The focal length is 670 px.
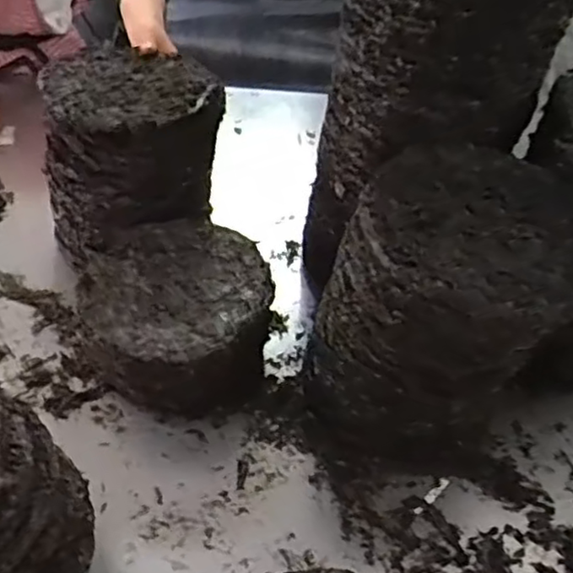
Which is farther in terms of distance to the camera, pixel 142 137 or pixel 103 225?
pixel 103 225

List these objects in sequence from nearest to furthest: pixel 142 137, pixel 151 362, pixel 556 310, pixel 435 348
pixel 556 310
pixel 435 348
pixel 151 362
pixel 142 137

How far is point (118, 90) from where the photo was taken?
2.457 ft

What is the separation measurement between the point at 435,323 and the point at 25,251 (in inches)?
23.05

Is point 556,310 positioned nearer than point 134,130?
Yes

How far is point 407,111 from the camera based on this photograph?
0.623 metres

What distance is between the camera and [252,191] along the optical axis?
40.39 inches

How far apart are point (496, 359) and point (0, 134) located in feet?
2.824

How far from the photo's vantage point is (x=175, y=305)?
0.688m

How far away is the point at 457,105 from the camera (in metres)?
0.607

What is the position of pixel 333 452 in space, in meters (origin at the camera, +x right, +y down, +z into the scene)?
(0.049, 0.174, 0.694)

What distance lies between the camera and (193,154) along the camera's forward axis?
2.438ft

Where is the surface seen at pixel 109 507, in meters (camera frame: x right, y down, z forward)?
(-0.173, 0.216, 0.636)

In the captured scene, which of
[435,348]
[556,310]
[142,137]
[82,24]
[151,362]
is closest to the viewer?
[556,310]

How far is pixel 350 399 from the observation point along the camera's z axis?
0.653 metres

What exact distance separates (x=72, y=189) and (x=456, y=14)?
0.443 metres

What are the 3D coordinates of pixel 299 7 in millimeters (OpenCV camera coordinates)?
(25, -602, 1499)

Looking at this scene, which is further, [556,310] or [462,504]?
[462,504]

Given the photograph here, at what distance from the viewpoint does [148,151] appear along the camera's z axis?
0.705 m

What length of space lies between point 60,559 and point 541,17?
0.580 metres

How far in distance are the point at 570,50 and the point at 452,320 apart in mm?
939

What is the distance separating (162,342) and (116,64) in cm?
36.1

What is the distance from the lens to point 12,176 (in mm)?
1009
